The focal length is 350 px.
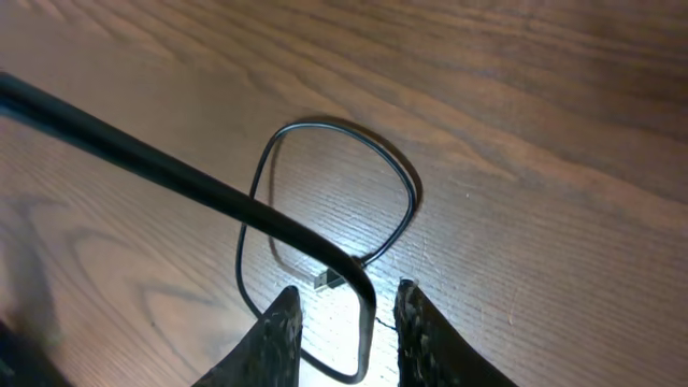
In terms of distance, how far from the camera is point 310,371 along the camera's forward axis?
10.52 inches

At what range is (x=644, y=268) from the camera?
18.6cm

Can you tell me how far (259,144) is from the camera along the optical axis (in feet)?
0.898

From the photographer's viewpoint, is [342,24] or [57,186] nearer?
[342,24]

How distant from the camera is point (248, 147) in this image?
0.911 ft

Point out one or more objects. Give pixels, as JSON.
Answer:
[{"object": "black cable", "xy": [269, 219]}]

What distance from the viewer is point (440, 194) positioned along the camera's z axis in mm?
224

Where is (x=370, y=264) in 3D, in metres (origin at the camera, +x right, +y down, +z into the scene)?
(0.021, 0.051, 0.244)

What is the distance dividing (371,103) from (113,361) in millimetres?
367

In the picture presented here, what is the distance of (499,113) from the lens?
0.686ft

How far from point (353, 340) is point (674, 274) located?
192 mm

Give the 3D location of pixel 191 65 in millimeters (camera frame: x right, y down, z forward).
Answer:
(-127, -108, 295)

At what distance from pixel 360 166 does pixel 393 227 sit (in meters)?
0.048

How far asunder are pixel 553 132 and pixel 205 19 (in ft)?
0.895

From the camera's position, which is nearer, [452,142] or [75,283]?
[452,142]

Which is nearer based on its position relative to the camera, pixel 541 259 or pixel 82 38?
pixel 541 259

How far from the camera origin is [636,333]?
0.189 metres

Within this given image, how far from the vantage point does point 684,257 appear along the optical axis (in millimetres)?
180
